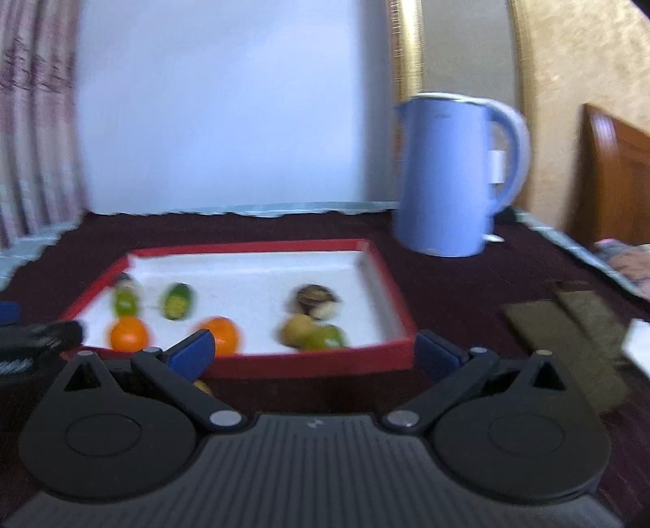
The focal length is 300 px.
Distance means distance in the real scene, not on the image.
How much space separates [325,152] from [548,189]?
70.8cm

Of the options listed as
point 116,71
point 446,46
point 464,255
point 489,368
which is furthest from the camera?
point 116,71

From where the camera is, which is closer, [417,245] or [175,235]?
[417,245]

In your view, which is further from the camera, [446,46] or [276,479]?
[446,46]

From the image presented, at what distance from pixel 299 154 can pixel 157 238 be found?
1.696ft

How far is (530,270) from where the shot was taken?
0.352 metres

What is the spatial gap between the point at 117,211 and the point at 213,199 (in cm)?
46.7

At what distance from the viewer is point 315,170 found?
88.6 cm

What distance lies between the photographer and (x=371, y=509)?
0.034 meters

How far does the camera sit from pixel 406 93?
2.137 ft

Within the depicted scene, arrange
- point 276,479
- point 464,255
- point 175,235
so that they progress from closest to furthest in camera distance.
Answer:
point 276,479 → point 464,255 → point 175,235

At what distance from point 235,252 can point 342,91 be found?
2.113ft

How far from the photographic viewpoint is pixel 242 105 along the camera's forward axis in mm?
827

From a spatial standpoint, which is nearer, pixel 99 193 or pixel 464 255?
pixel 464 255

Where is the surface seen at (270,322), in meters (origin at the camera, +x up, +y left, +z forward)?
(-0.062, 0.042, 0.283)

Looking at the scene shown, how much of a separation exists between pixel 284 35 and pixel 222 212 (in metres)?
0.576

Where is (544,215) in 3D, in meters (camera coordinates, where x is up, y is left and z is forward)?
(0.131, -0.718, 0.738)

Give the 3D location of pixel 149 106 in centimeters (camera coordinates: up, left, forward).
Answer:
(53.1, 57.7, 85.0)

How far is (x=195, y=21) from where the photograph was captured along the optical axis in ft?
2.337

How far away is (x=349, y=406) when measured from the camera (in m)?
0.194

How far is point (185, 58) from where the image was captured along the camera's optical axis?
77.1 cm

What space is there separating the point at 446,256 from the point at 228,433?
41.7cm

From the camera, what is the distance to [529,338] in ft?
0.729
